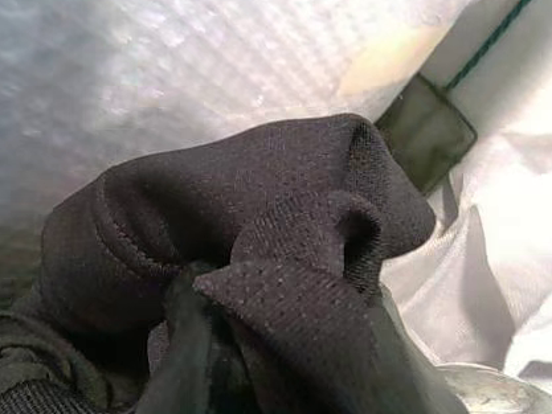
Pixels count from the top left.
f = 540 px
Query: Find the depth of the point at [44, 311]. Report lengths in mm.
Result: About 128 millimetres.
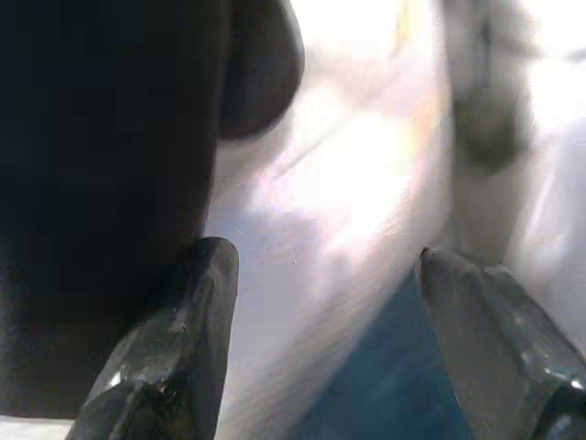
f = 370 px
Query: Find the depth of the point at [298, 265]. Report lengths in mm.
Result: About 229 millimetres.
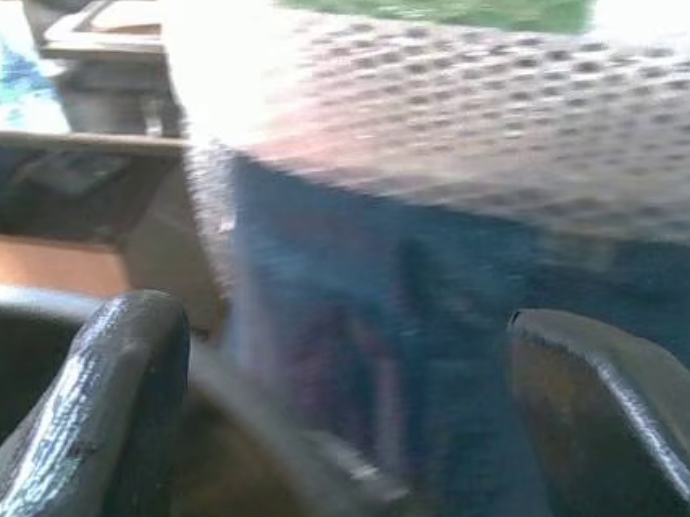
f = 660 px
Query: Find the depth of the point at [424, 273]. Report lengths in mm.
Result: About 244 millimetres.
